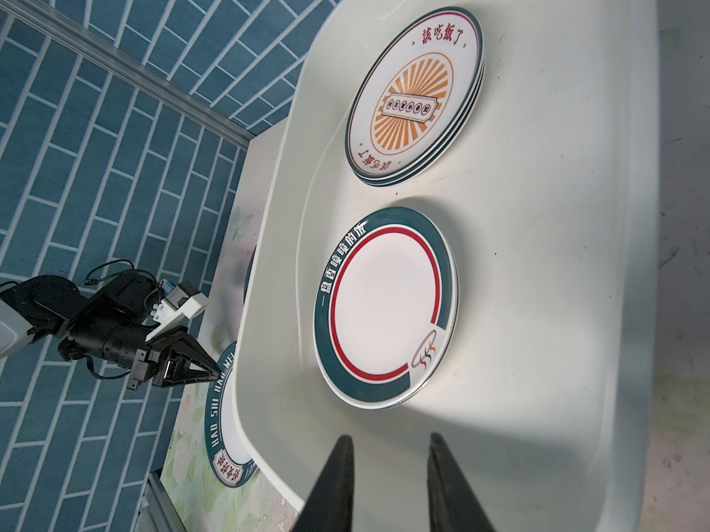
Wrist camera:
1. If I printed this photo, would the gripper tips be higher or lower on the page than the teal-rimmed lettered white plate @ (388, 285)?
lower
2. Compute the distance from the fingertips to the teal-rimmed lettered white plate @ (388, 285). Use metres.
0.20
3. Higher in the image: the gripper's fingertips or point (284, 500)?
the gripper's fingertips
